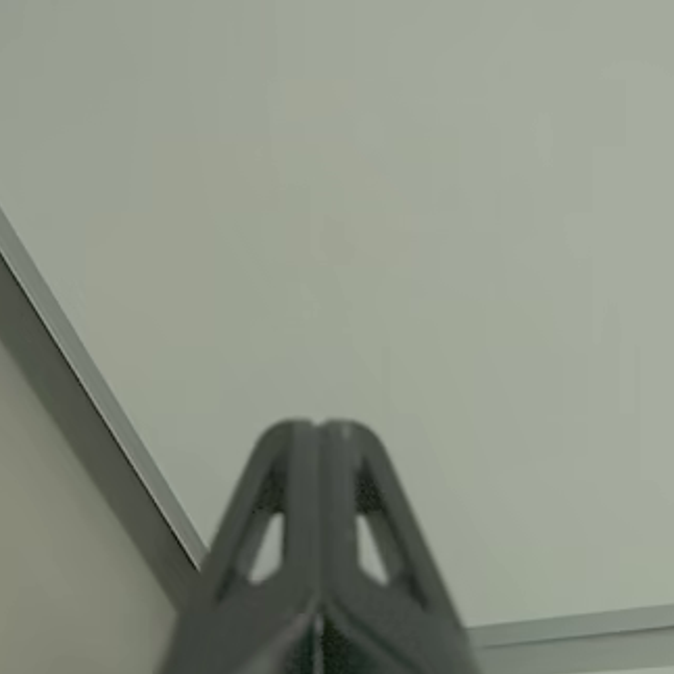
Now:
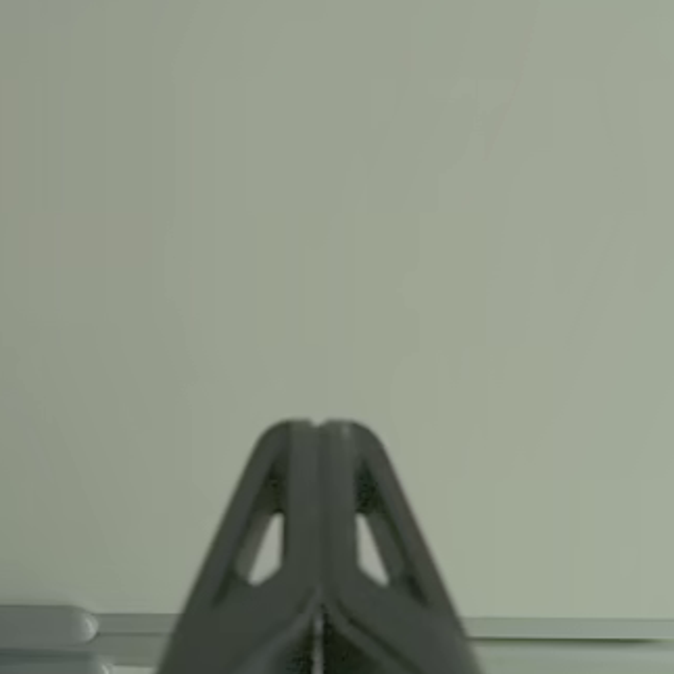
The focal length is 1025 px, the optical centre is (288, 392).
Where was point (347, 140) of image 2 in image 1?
[604, 111]
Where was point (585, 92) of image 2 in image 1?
out of view
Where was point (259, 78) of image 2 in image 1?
[502, 72]
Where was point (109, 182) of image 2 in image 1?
[373, 209]
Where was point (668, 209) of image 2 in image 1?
out of view
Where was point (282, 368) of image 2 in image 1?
[577, 356]
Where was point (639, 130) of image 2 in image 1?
out of view
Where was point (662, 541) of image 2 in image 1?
out of view
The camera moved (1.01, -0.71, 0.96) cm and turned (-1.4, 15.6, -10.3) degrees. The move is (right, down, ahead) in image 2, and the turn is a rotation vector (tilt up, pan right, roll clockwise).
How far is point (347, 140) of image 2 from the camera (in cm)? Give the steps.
In image 1: (604, 111)
Lens distortion: small
Corrected for the turn = (604, 111) rotated by (1.4, -15.6, 10.3) degrees = (363, 133)
Shift in x = 363 - 347 = 16 px
Pixels from centre = 363 - 288 = 75 px
Depth = (focal length × move right - pixels from centre × move ahead) / shift = (1025 × 1.01 - 75 × 0.96) / 16 = (1035.25 - 72) / 16 = 963.25 / 16 = 60.2 cm
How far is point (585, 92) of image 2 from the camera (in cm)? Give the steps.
In image 1: out of view, so can't triangulate
Estimated depth ≈ 55.7 cm
